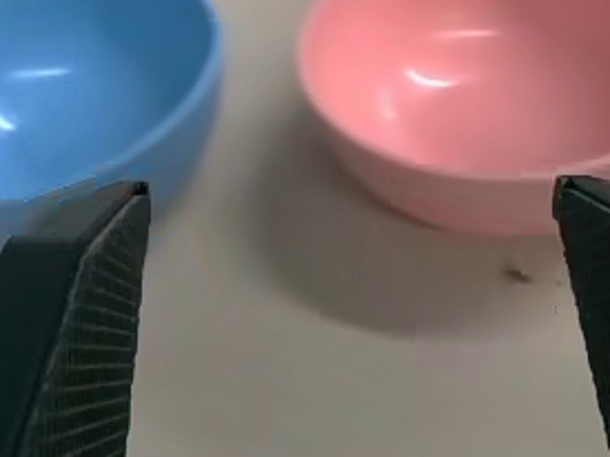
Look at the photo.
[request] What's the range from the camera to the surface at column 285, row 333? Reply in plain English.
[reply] The estimated depth of the surface at column 285, row 333 from the camera is 26.7 cm.
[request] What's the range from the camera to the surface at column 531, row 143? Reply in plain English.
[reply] The estimated depth of the surface at column 531, row 143 from the camera is 29.9 cm.
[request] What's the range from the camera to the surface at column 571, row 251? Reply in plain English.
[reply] The estimated depth of the surface at column 571, row 251 from the camera is 10.4 cm.
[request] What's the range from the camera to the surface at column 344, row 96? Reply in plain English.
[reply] The estimated depth of the surface at column 344, row 96 from the camera is 30.7 cm.
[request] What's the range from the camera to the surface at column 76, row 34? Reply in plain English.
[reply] The estimated depth of the surface at column 76, row 34 from the camera is 34.3 cm.
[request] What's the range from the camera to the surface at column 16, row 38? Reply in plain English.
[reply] The estimated depth of the surface at column 16, row 38 from the camera is 34.0 cm.
